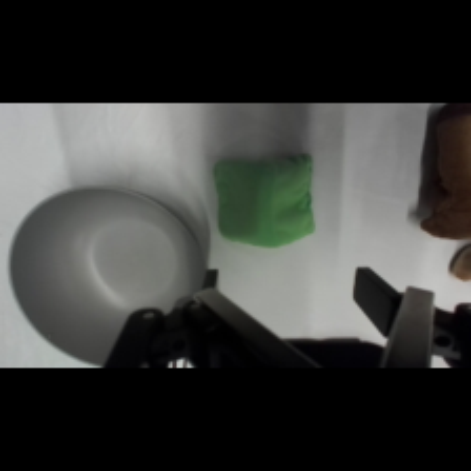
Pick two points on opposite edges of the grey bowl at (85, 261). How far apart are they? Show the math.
True size ≈ 16.0 cm
Edges: (28, 318), (165, 211)
Apparent size = sqrt((165 - 28)^2 + (318 - 211)^2) = 174 px
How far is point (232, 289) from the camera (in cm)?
29.2
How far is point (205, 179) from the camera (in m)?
0.258
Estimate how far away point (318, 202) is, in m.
0.264
